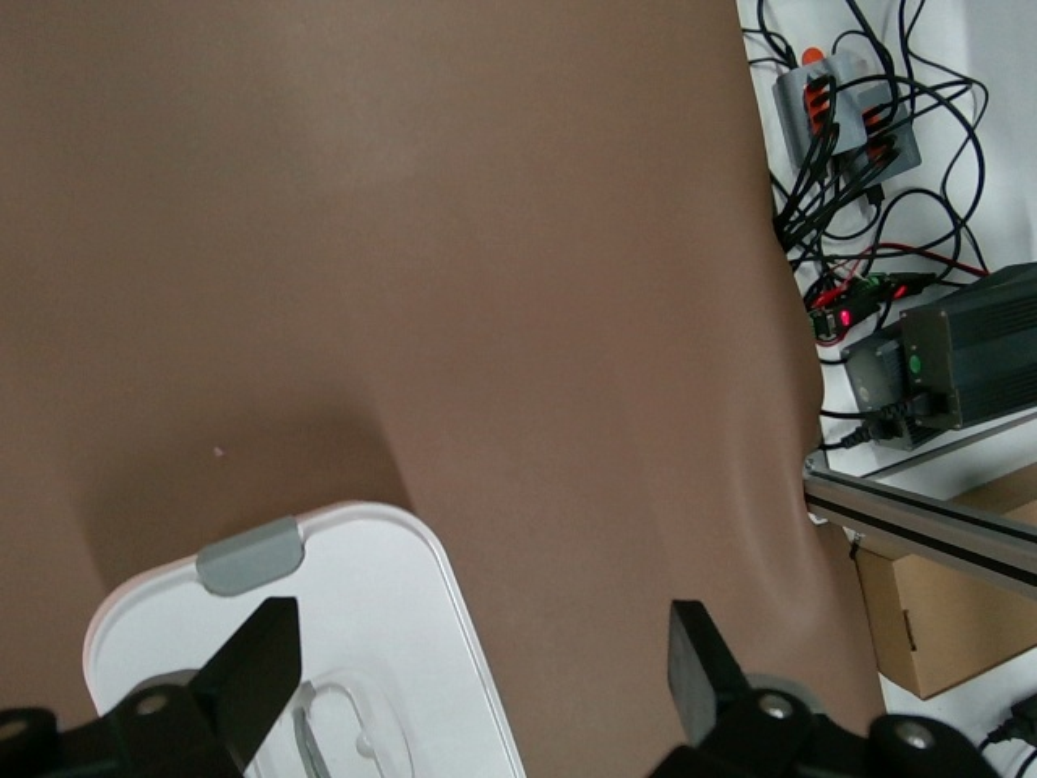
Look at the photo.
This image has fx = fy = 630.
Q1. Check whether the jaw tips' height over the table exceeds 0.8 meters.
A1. no

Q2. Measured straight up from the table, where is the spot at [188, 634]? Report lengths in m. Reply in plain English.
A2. Its height is 0.160 meters.

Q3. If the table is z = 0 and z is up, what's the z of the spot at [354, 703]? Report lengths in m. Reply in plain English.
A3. It's 0.156 meters up.

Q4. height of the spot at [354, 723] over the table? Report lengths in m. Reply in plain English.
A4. Its height is 0.156 meters.

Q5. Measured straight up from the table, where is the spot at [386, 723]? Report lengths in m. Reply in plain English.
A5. It's 0.156 meters up.

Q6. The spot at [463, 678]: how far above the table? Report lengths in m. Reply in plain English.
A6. Its height is 0.154 meters.

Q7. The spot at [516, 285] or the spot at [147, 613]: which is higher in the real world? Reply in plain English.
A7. It's the spot at [147, 613].

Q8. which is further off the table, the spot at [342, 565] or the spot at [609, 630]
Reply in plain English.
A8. It's the spot at [342, 565].

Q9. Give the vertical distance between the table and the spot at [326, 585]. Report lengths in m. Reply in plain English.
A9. It's 0.158 meters up.

